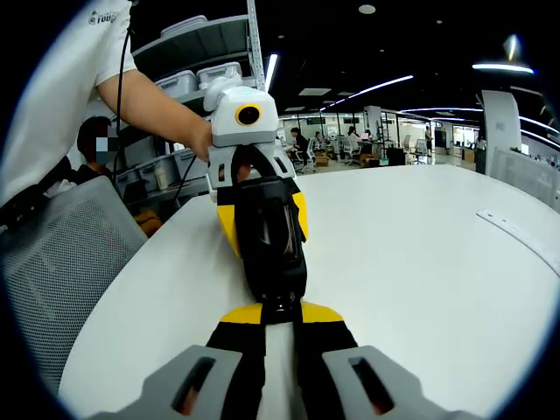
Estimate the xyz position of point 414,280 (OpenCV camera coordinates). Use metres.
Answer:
(0.111, 0.054, 0.121)

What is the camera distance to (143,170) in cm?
110.5

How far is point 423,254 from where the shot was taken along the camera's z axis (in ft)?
0.48

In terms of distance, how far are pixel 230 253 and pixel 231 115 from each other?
6.03 inches

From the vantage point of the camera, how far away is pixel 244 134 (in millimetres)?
183

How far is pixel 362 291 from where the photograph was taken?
126 millimetres

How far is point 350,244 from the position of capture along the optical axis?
19.0cm

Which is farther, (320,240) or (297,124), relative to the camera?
(297,124)

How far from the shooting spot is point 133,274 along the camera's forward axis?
0.18m

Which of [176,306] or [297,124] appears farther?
[297,124]

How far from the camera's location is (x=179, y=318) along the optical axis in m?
0.12

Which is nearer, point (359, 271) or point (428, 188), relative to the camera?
point (359, 271)

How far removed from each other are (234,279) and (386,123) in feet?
20.24

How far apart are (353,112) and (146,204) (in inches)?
239.38

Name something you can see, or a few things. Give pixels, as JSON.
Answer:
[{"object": "sleeve", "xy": [115, 54]}]

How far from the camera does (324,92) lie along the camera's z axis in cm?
446.5

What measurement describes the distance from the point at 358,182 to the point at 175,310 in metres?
0.44

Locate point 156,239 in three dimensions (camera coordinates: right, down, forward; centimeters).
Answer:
(-22.7, 4.2, 27.4)
